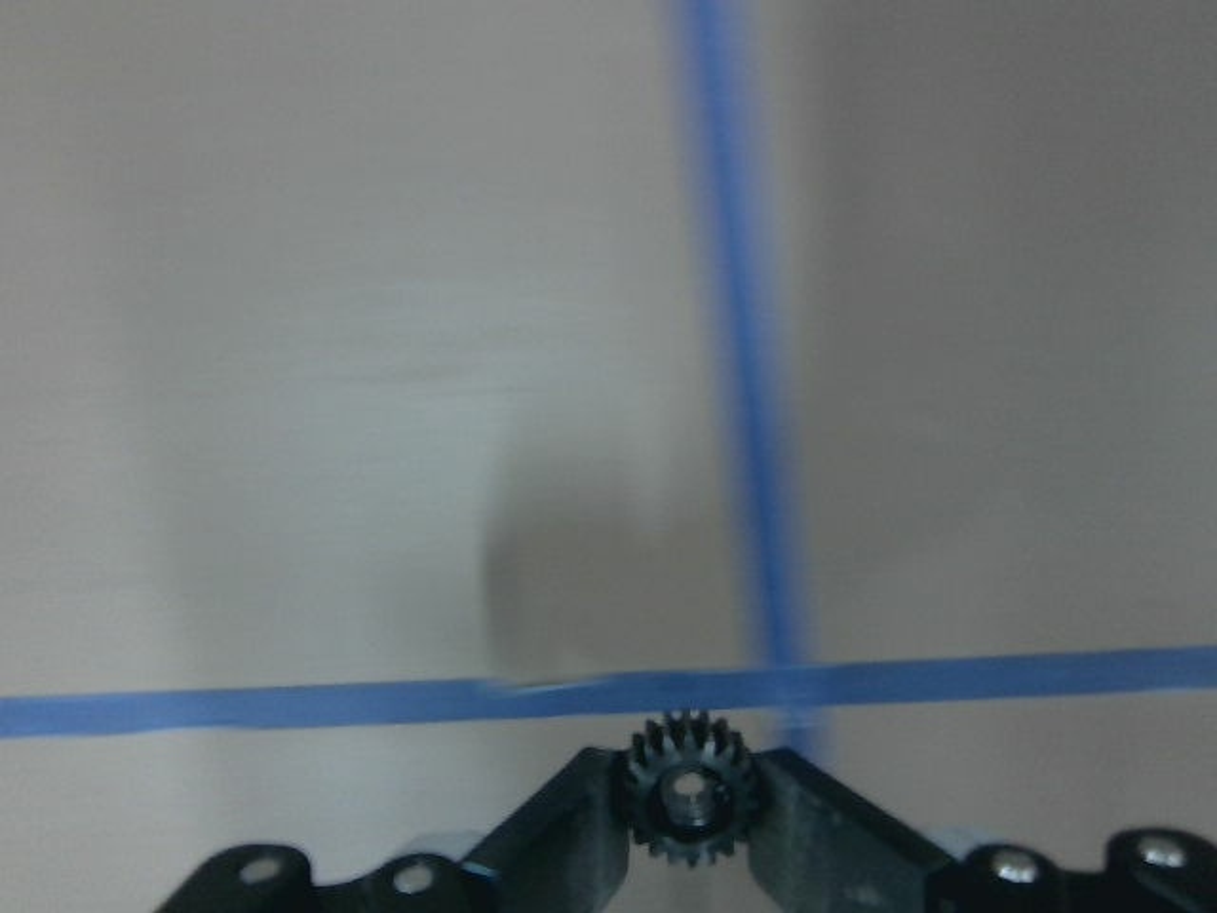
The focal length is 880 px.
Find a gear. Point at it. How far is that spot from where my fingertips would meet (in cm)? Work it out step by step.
Where the fingertips would meet: at (682, 776), depth: about 16.0 cm
Gear: at (691, 778), depth: about 13.7 cm
Ahead = object depth - fingertip depth = 13.7 - 16.0 = -2.3 cm
Right of the fingertips: about 0.0 cm
Down from the fingertips: about -0.8 cm
Straight-line distance = sqrt(ahead^2 + right^2 + down^2) = sqrt((-2.3)^2 + 0.0^2 + (-0.8)^2) = 2.4 cm
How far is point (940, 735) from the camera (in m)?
0.20
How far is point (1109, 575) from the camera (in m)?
0.19
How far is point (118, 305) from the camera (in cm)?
18.1
